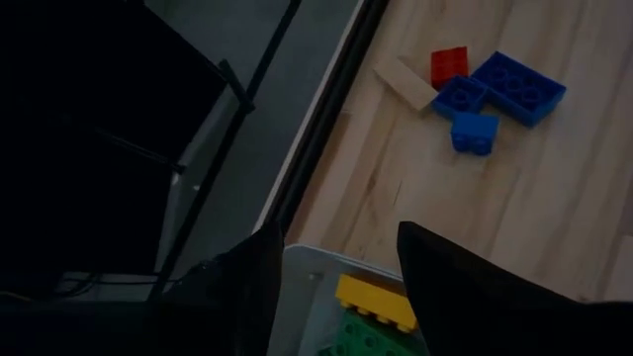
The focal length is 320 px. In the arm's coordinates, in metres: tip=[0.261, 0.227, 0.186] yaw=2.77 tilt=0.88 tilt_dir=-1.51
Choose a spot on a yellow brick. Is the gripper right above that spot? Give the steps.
Yellow brick: at (376, 302)
Spot straight below the gripper: (433, 288)
Error right in the picture ≈ -0.037 m
Error up in the picture ≈ -0.012 m
Picture right, in the arm's axes = (cos(yaw), sin(yaw)) = (cos(2.77), sin(2.77)) = (-0.932, 0.363)
Picture up, in the arm's axes = (-sin(yaw), cos(yaw)) = (-0.363, -0.932)
Move = error right · picture right + error up · picture up = -0.037 · (-0.932, 0.363) + (-0.012) · (-0.363, -0.932) = (0.039, -0.002) m
Goal = tip + move = (0.261, 0.227) + (0.039, -0.002) = (0.300, 0.225) m
Distance to move = √(0.039² + (-0.002)²) = 0.039 m
Lined up (within 0.02 m)? 0.039 ≥ 0.02, so no
